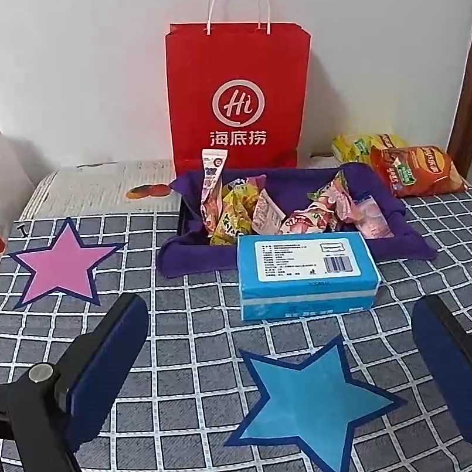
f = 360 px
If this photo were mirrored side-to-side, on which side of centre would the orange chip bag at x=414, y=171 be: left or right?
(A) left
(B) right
A
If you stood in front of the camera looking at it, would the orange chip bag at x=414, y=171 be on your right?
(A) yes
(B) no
B
